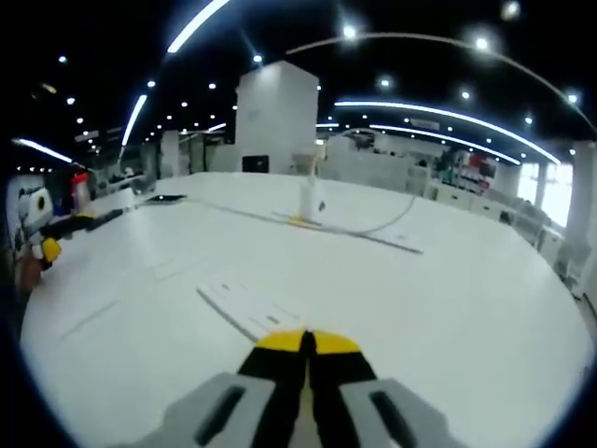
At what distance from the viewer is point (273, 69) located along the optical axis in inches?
99.01

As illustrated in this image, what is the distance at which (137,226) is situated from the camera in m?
0.315

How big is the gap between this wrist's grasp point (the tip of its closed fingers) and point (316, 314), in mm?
29

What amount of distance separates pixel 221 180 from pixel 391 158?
0.909 meters

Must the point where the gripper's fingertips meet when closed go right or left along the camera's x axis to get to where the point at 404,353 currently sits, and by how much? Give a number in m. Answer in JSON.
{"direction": "right", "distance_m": 0.062}

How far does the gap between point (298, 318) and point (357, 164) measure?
1.102 meters

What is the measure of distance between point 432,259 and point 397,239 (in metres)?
0.074

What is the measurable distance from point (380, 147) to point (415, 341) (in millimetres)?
5512

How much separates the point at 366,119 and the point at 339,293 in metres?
5.645

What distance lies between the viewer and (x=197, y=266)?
20.6 centimetres

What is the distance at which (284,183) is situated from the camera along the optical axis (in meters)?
0.815

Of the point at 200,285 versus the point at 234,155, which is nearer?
the point at 200,285

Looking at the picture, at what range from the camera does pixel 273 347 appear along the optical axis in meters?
0.086

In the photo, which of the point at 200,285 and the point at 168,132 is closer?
the point at 200,285

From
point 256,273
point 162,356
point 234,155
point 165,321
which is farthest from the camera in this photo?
point 234,155

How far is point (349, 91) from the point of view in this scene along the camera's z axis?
11.922 feet

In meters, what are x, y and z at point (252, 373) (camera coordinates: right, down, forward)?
(-0.021, 0.055, 0.063)

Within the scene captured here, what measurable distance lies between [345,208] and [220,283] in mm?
359

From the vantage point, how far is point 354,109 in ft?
14.730

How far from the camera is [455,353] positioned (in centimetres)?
10.2

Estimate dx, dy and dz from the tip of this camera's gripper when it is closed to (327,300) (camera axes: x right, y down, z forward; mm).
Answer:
(9, 2, 45)

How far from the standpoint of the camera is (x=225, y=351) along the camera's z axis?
0.368 ft

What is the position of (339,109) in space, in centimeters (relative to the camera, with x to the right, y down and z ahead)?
(95.4, -358.9, 463.0)

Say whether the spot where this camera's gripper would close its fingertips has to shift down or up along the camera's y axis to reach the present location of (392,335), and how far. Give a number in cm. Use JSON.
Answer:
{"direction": "down", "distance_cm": 2.2}

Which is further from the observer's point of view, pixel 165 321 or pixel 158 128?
pixel 158 128

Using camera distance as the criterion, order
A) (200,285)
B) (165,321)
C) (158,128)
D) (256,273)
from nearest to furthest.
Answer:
(165,321) → (200,285) → (256,273) → (158,128)

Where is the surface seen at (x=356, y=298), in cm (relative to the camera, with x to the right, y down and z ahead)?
(4.8, 5.7, 17.4)
